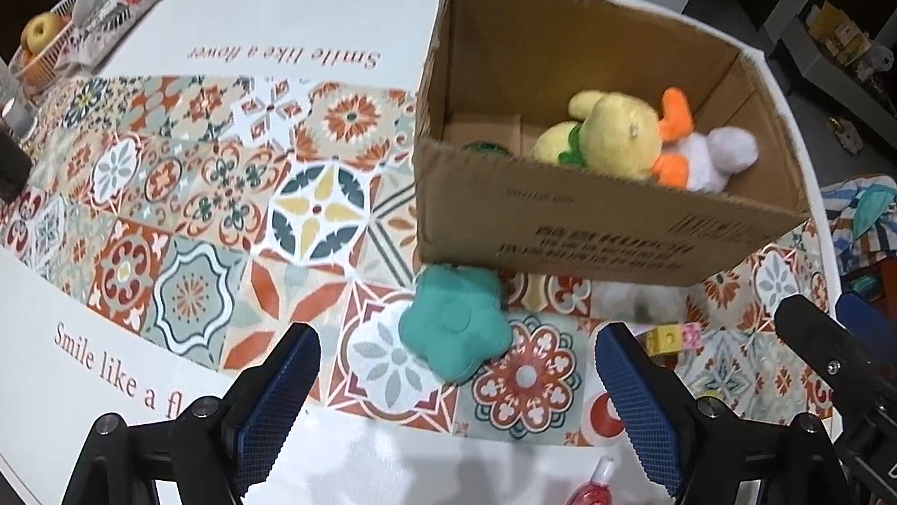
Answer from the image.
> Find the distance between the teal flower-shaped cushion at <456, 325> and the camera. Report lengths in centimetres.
roughly 24.3 centimetres
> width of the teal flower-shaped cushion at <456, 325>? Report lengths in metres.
roughly 0.074 metres
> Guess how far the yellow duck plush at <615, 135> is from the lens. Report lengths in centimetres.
roughly 23.4 centimetres
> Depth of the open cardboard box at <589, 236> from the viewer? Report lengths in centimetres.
roughly 22.1 centimetres
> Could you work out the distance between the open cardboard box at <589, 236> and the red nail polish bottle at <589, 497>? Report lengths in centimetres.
roughly 18.7 centimetres
